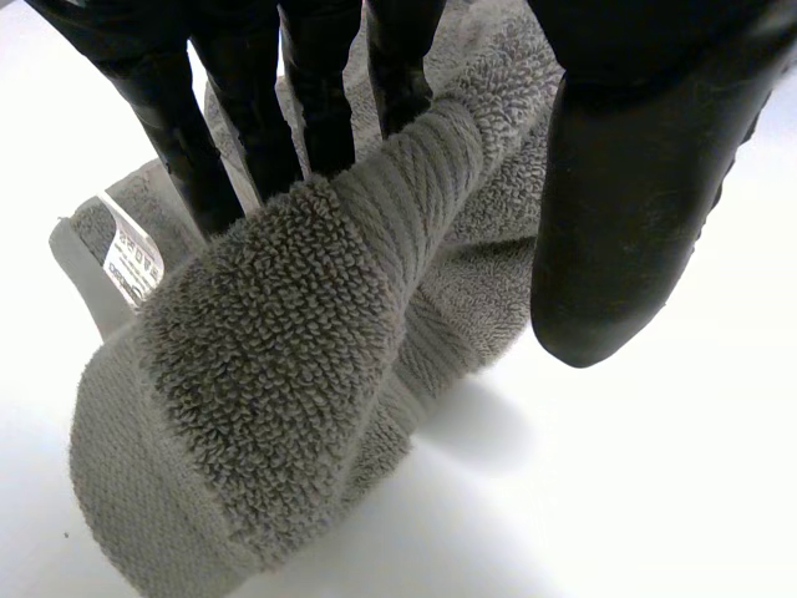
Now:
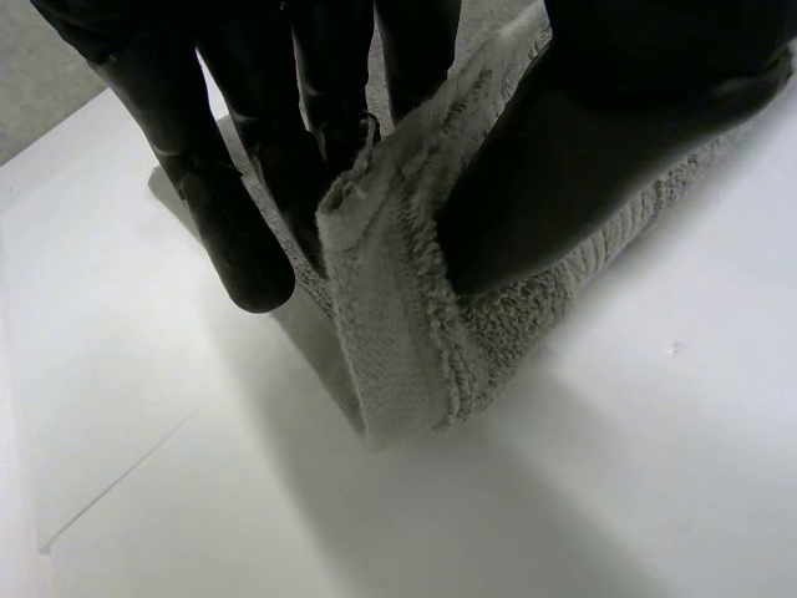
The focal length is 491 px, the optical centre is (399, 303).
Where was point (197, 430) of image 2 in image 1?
out of view
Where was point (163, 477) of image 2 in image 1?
out of view
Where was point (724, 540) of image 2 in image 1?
out of view
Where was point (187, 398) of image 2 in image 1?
out of view
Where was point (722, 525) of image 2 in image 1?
out of view
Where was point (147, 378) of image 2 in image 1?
out of view
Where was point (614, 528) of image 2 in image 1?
out of view
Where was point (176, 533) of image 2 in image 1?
out of view
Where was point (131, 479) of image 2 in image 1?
out of view
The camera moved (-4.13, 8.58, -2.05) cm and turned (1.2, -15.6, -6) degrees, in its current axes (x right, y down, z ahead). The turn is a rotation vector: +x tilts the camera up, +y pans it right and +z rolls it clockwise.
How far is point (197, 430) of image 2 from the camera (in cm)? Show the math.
Match in image 1: out of view, so can't triangulate
Depth by eye ≈ 21.7 cm
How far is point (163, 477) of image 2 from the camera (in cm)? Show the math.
Match in image 1: out of view, so can't triangulate
Depth by eye ≈ 21.0 cm
